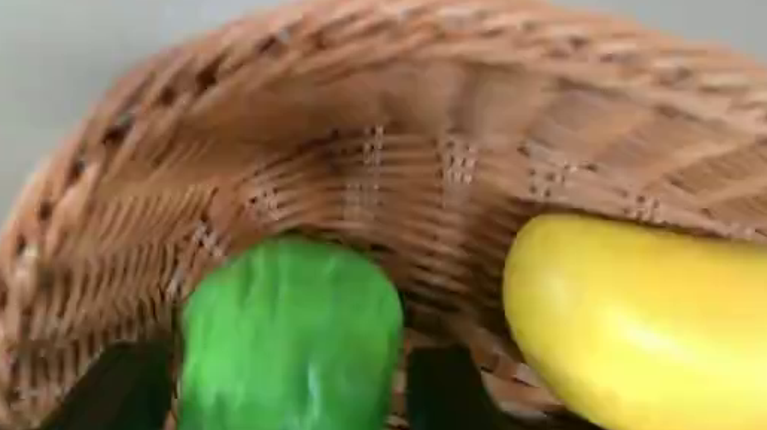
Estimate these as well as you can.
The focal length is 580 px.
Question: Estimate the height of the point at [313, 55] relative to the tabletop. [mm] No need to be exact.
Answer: Measured up from the tabletop, the point at [313, 55] is at 68 mm.

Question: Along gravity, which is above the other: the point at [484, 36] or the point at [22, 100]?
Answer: The one that's higher is the point at [484, 36].

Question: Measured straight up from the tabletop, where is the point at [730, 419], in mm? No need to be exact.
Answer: Relative to the tabletop, the height of the point at [730, 419] is 65 mm.

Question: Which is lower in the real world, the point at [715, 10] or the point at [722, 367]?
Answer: The one that's lower is the point at [715, 10].

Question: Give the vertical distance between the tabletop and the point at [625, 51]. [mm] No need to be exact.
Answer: Measured up from the tabletop, the point at [625, 51] is at 69 mm.

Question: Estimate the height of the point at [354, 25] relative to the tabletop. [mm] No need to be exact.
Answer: Relative to the tabletop, the height of the point at [354, 25] is 69 mm.

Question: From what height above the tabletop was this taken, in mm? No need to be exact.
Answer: The camera is 204 mm above the tabletop.

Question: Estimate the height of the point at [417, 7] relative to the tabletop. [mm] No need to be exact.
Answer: The point at [417, 7] is 69 mm above the tabletop.

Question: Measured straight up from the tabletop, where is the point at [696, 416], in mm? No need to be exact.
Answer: Measured up from the tabletop, the point at [696, 416] is at 64 mm.

